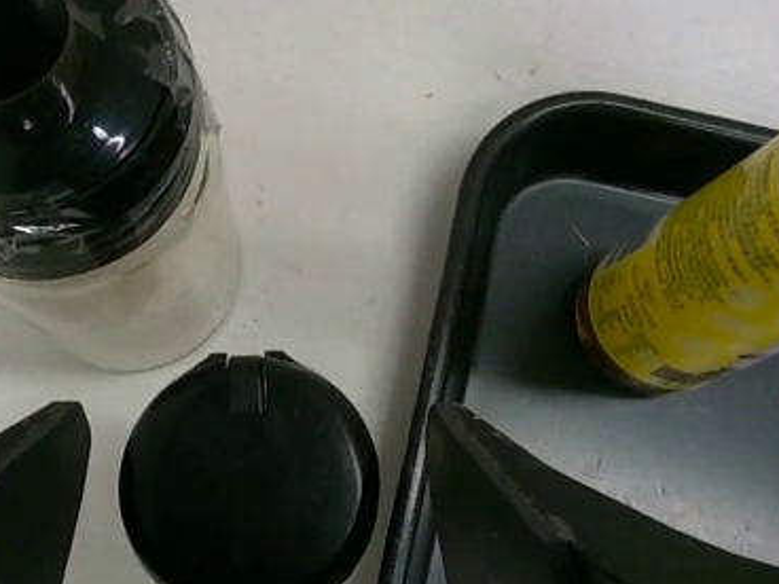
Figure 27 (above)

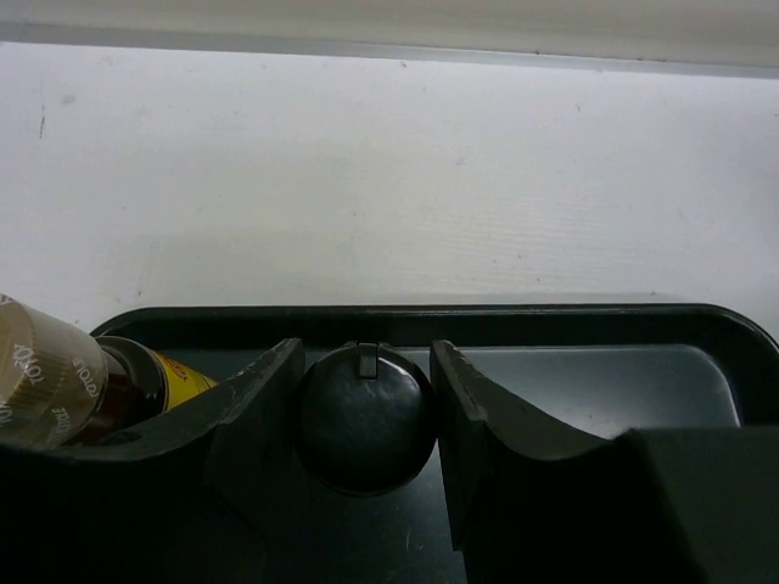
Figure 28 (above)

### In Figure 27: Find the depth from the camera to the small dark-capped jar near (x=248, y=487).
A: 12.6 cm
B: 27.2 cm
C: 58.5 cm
A

